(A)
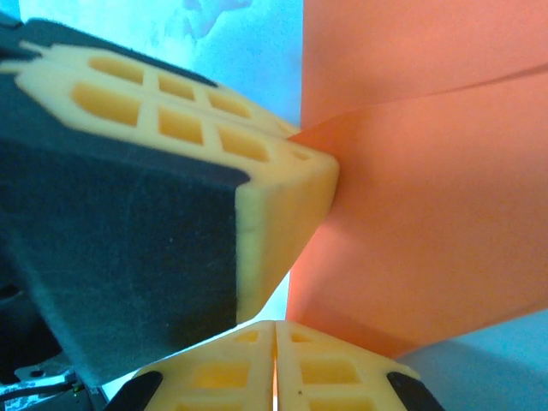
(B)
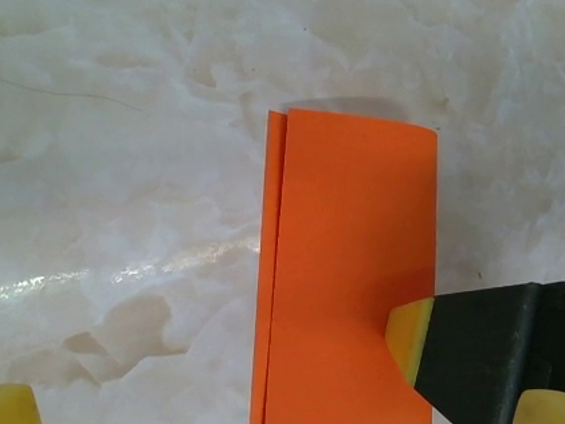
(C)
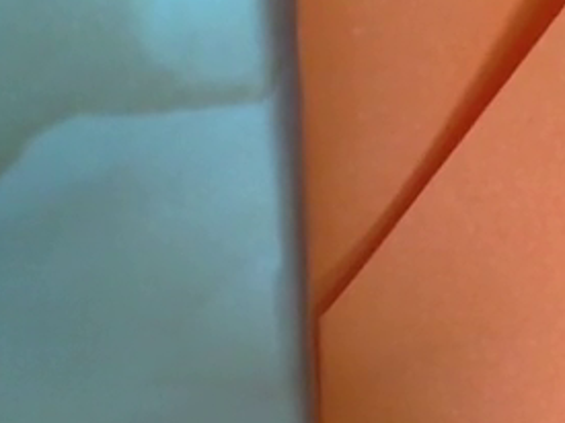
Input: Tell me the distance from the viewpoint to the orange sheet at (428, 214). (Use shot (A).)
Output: 7.0 centimetres
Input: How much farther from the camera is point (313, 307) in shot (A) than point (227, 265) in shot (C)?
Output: 2.5 centimetres
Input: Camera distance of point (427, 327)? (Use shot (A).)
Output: 7.2 centimetres
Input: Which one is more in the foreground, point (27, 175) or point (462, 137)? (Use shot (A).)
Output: Point (27, 175)
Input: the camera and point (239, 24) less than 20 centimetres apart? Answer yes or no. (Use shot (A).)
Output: Yes
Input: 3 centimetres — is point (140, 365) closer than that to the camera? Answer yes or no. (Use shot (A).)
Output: No
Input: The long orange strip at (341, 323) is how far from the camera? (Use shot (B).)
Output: 24.8 centimetres
